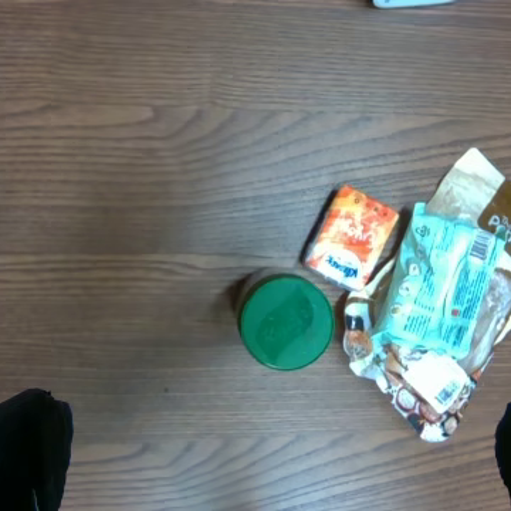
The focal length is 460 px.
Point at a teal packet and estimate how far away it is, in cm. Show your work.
Pixel: (450, 250)
Edge pixels: (419, 348), (460, 221)
Span in pixels = sqrt((460 - 419)^2 + (348 - 221)^2) = 133 px
True span: about 10.9 cm
Depth = focal length * true span / span in pixels = 460 * 10.9 / 133 = 37.7 cm
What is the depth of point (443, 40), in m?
0.41
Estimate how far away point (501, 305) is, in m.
0.40
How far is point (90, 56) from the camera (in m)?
0.37
